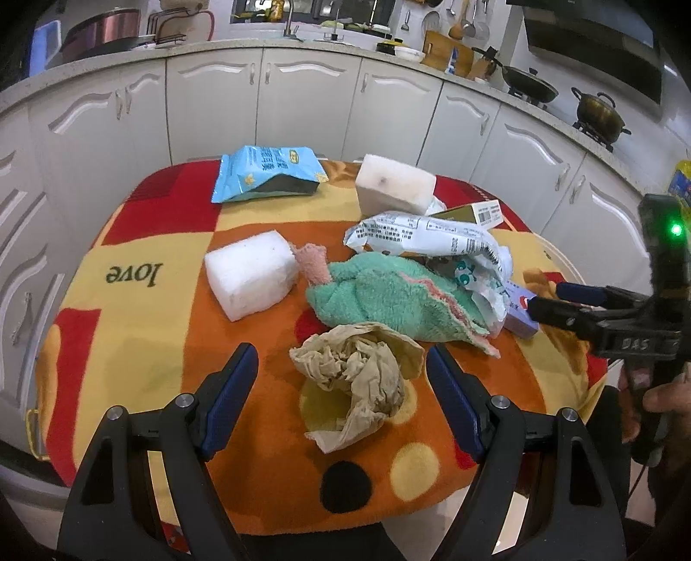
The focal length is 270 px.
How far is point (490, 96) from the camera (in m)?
0.79
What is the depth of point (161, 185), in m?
0.26
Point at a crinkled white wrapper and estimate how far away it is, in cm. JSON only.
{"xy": [423, 237], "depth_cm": 15.9}
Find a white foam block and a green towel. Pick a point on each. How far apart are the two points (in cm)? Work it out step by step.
White foam block: pixel (251, 281), depth ≈ 15.1 cm
Green towel: pixel (389, 298), depth ≈ 13.8 cm
Difference in the image plane ≈ 7.9 cm
Depth difference = 15.1 - 13.8 = 1.3 cm
Straight-line distance = √(difference in the image plane² + depth difference²) = √(7.9² + 1.3²) = 8.0 cm
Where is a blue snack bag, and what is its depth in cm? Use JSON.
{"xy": [268, 171], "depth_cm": 23.2}
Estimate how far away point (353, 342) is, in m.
0.12
